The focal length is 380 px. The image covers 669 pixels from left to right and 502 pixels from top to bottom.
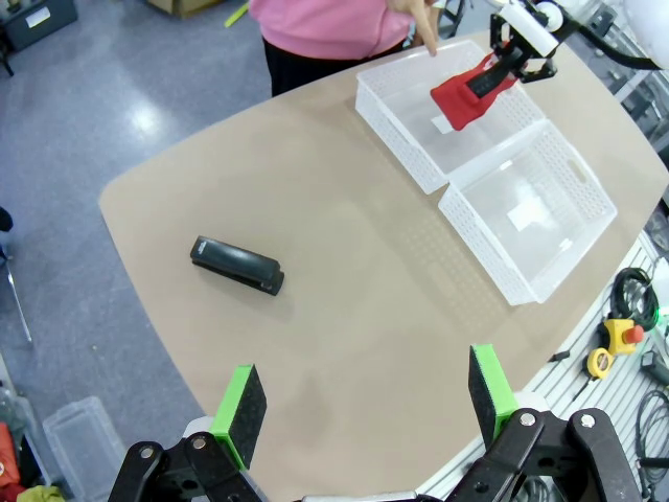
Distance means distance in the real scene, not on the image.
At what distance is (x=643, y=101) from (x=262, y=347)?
2.600 metres

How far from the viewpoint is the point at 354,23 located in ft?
2.130

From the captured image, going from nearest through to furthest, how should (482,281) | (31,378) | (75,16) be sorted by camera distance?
1. (482,281)
2. (31,378)
3. (75,16)

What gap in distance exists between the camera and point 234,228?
1.649 ft

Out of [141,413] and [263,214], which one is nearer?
[263,214]

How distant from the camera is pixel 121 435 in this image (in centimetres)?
112.5

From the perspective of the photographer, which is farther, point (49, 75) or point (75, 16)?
point (75, 16)

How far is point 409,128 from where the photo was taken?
0.606 m

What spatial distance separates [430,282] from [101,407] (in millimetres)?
1281

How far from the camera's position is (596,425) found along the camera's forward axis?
0.246ft

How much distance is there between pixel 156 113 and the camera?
5.167 feet

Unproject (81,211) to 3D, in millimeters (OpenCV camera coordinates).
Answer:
(-1098, -196, 1369)

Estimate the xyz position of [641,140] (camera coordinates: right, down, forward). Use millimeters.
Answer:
(833, -318, 760)

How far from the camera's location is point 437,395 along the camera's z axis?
1.557 ft

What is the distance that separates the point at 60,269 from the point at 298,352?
1.365m

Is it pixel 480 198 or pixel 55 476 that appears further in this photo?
pixel 55 476

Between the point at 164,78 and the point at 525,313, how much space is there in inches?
74.62

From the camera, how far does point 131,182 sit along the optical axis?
1.636ft

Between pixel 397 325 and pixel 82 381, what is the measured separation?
1.297 metres

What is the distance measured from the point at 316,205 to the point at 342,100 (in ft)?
0.674

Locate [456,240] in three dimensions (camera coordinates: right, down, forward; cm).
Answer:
(18.1, -2.6, 55.3)

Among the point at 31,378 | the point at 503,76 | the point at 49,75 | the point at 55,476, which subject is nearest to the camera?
the point at 503,76

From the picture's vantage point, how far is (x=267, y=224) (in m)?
0.512
